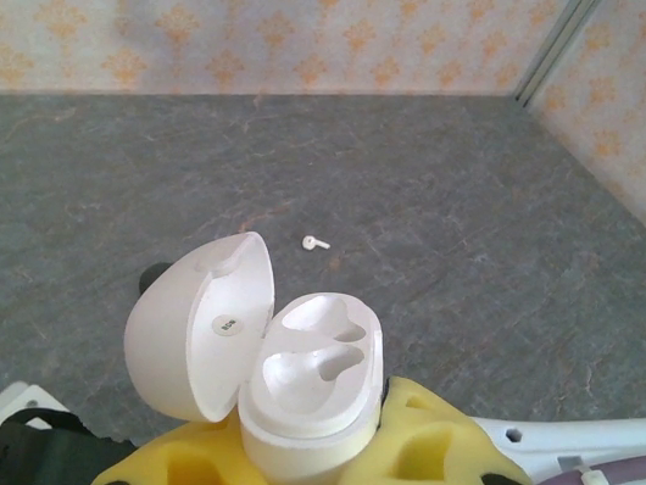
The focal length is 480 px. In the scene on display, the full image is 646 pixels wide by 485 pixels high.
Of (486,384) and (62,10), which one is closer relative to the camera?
(486,384)

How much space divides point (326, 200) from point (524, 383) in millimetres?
314

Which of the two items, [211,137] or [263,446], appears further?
[211,137]

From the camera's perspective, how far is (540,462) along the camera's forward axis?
0.175 m

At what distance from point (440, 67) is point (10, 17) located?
0.675 m

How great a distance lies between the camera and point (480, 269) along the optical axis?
0.617 m

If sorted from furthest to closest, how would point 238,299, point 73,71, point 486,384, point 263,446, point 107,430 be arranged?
point 73,71, point 486,384, point 107,430, point 238,299, point 263,446

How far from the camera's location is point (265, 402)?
0.217 ft

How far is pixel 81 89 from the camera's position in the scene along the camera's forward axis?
0.646 metres

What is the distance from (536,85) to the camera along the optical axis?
972 millimetres

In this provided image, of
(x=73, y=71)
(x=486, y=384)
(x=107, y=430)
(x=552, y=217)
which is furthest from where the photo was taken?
(x=552, y=217)

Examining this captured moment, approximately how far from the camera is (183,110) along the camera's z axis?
67.5 centimetres

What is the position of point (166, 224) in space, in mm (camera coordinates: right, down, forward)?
(-176, -20, 530)

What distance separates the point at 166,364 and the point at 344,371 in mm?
26

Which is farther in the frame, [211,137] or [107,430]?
[211,137]

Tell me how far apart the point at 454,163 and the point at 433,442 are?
0.735m

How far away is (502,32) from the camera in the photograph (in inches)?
34.41

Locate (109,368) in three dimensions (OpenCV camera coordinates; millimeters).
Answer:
(-187, 110, 408)

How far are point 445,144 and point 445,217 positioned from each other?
181 millimetres

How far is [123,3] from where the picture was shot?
0.589 meters

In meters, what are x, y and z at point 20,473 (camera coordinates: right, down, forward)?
(-0.100, 0.076, 0.152)

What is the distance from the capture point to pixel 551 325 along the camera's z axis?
1.921ft

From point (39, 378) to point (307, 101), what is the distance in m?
0.557
